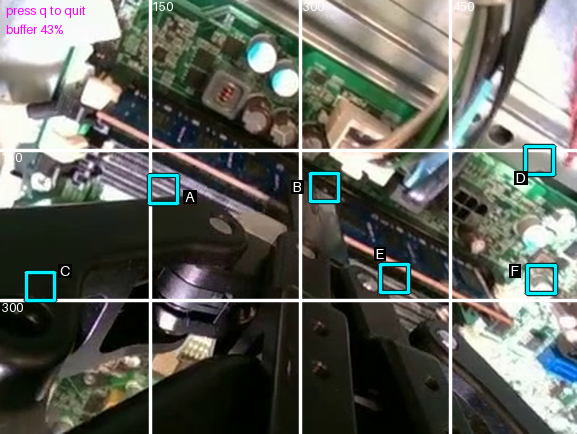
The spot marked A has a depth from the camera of 7.2 inches.
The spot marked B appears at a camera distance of 7.0 inches.
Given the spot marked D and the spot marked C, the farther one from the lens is the spot marked D.
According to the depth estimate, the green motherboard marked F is 8.1 inches from the camera.
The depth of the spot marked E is 7.2 inches.
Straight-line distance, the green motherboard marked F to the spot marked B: 3.5 inches.
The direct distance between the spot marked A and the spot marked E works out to 3.1 inches.
